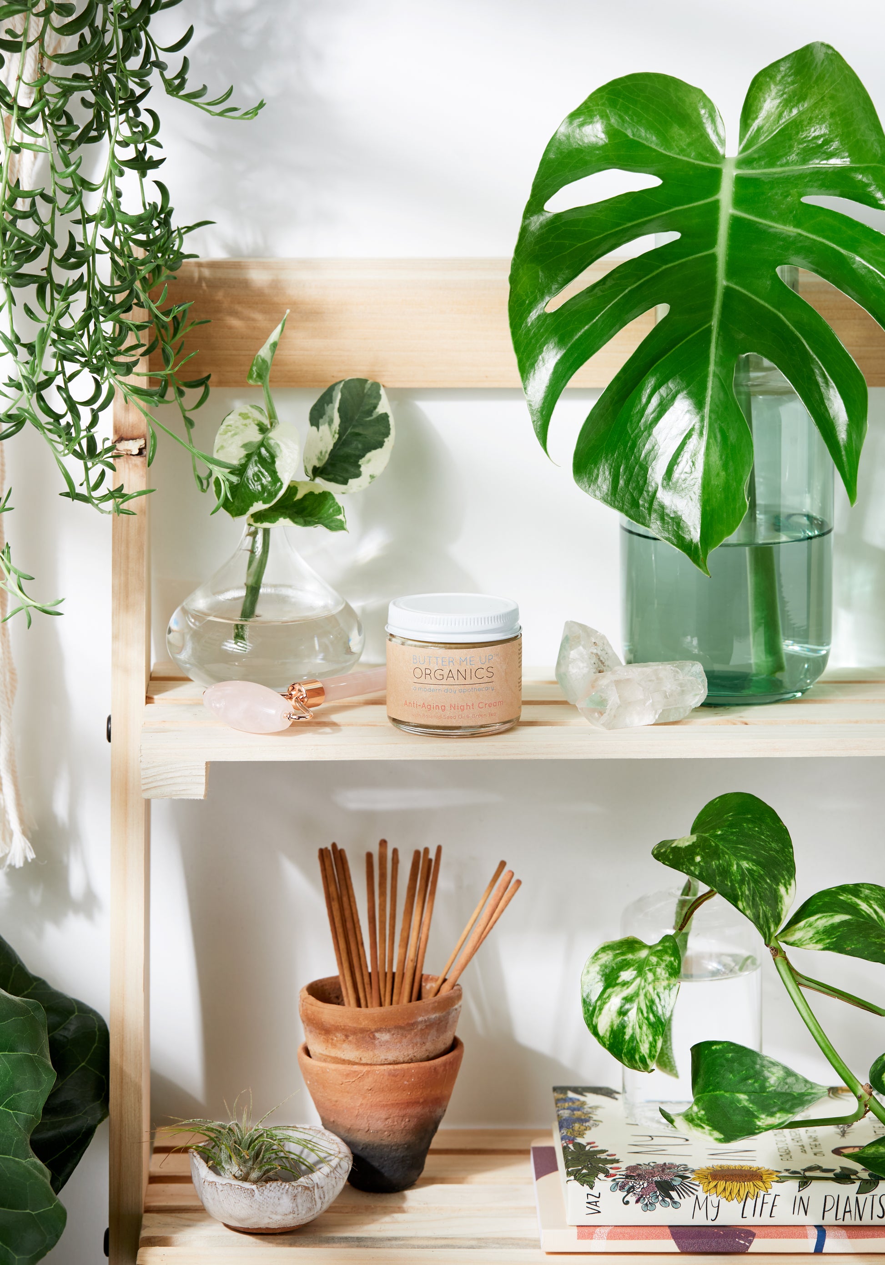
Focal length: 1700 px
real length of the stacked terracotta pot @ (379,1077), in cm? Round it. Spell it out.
Ten centimetres.
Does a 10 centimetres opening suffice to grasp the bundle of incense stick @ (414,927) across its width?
Yes.
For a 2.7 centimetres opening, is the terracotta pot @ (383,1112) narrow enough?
No.
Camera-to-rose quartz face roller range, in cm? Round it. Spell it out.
Seventy-one centimetres.
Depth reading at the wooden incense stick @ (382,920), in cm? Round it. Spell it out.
Seventy-seven centimetres.
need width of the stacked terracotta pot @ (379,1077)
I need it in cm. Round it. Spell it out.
Seven centimetres.
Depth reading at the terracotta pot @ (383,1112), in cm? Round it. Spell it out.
Seventy-five centimetres.
